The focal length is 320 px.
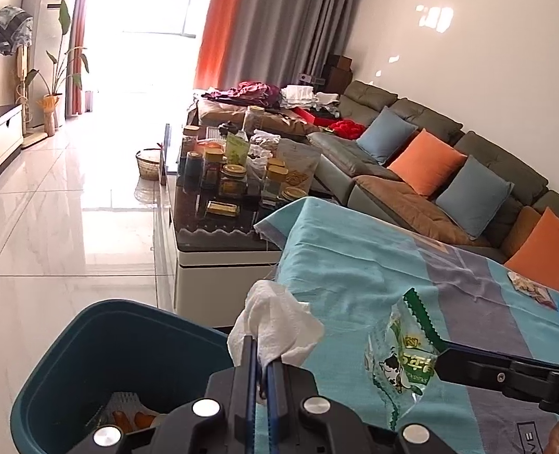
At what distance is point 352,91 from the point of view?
2.92m

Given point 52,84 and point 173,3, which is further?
point 173,3

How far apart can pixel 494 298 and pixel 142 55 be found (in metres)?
4.12

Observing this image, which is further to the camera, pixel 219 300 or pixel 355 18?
pixel 355 18

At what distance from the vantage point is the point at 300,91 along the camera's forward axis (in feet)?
9.47

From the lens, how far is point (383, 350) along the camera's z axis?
0.17 metres

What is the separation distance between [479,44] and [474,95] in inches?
17.97

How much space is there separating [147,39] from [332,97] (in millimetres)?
2312

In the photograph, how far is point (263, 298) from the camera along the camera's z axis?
0.12 meters

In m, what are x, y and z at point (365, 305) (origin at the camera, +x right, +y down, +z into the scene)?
(0.089, 0.078, 0.314)

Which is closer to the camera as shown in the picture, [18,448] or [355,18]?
[18,448]

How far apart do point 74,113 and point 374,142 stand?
3.05 m

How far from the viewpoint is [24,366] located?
725mm

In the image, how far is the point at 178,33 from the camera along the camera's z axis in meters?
3.25

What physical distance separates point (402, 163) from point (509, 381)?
81.57 inches

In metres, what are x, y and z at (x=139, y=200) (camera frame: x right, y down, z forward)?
(-0.821, -0.171, 1.759)

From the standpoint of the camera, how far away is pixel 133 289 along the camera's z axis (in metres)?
1.19

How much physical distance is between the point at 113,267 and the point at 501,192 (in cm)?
192.0

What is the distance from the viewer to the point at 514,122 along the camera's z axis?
1.63 meters

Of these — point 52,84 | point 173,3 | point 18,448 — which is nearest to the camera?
point 18,448

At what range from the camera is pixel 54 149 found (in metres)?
2.12

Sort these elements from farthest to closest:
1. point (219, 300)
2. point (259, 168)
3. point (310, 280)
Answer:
point (259, 168) > point (219, 300) > point (310, 280)

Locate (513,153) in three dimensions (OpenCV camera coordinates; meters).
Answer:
(1.528, -0.526, 1.643)
